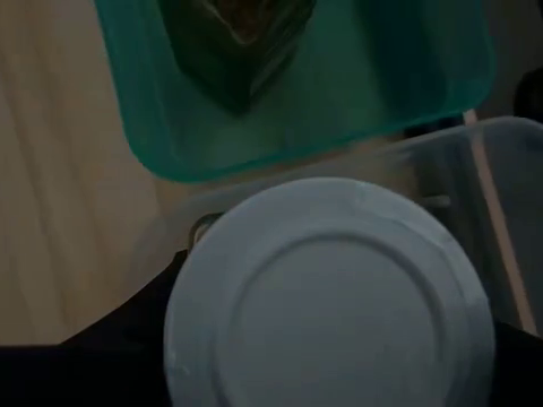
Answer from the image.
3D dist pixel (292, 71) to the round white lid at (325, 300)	0.160 m
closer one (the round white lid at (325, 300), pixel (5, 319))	the round white lid at (325, 300)
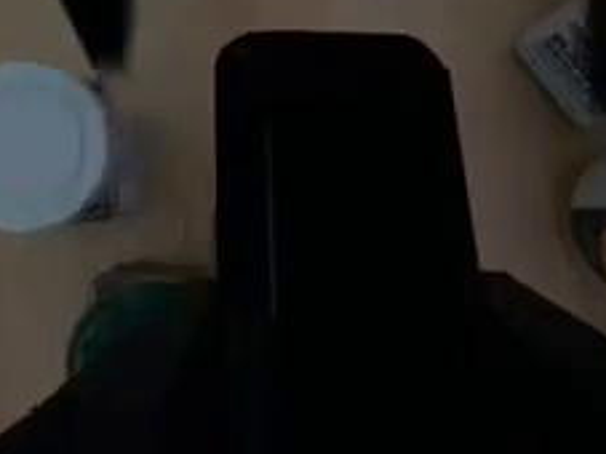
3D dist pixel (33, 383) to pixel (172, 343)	0.261 m
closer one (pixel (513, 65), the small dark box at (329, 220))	the small dark box at (329, 220)
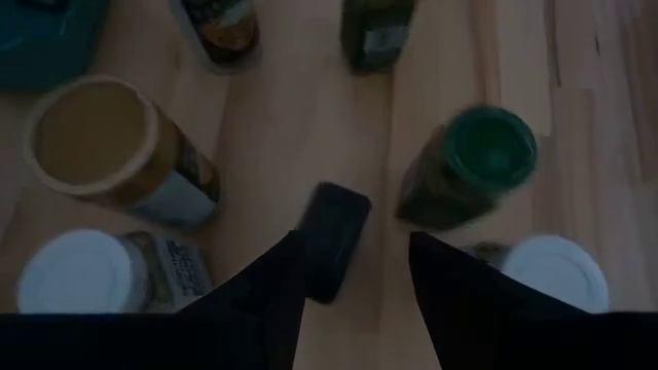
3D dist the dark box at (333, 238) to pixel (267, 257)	0.083 m
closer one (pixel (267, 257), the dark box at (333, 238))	pixel (267, 257)
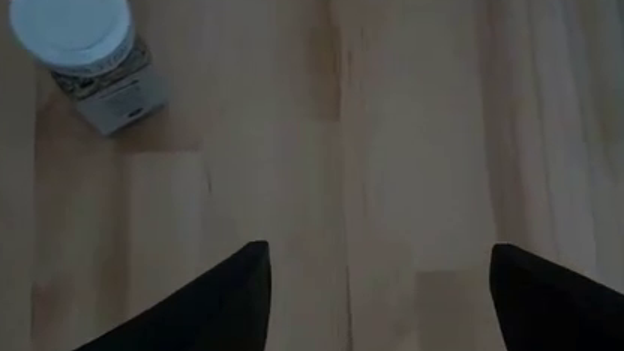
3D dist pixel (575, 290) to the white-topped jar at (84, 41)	0.197 m
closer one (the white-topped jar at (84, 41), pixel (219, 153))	the white-topped jar at (84, 41)
